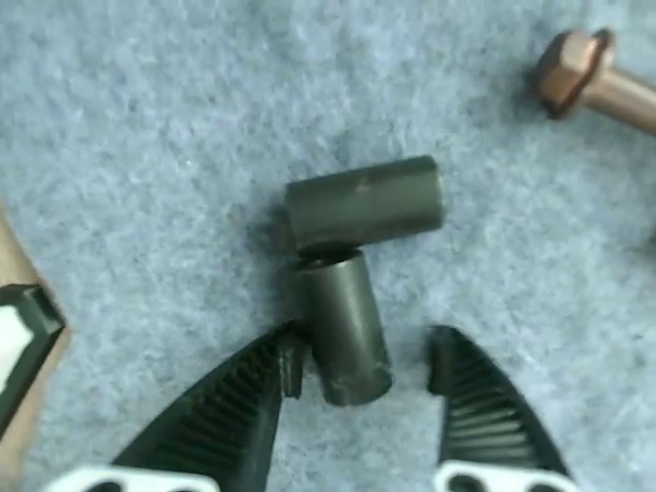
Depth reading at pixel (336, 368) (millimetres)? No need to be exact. I'd estimate 105 mm.
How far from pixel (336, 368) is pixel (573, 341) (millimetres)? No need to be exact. About 64 mm.
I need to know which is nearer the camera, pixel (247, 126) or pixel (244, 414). pixel (244, 414)
